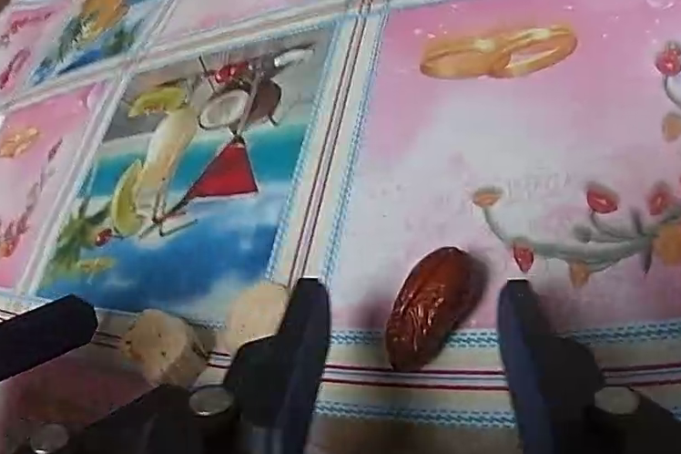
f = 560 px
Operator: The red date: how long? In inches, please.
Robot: 1.3 inches
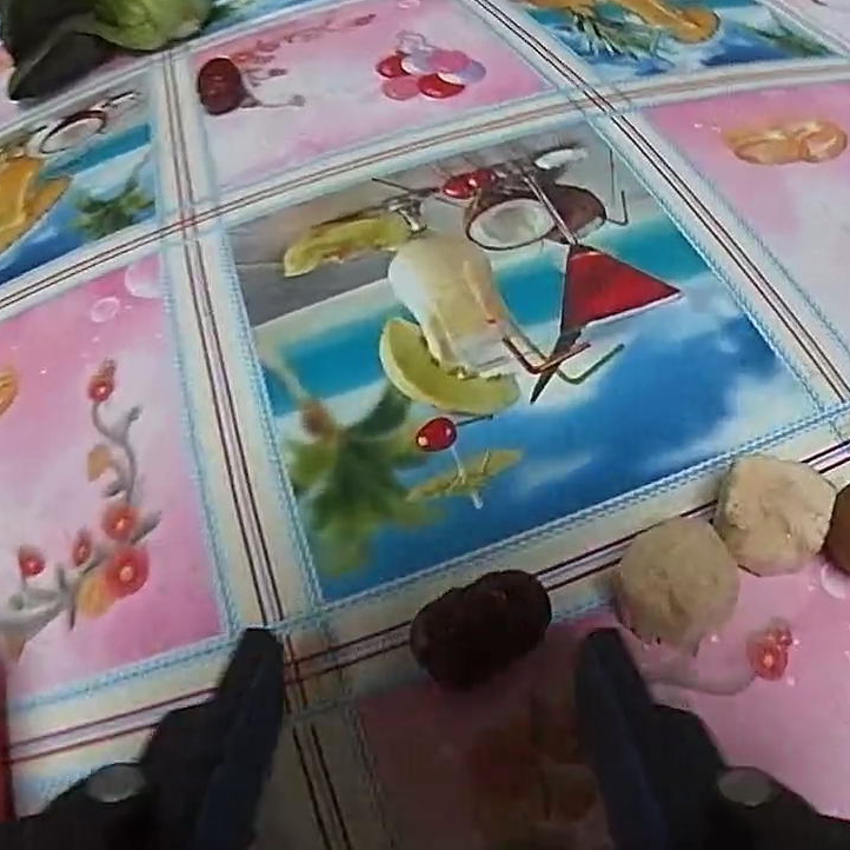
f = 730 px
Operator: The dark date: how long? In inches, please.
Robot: 1.1 inches
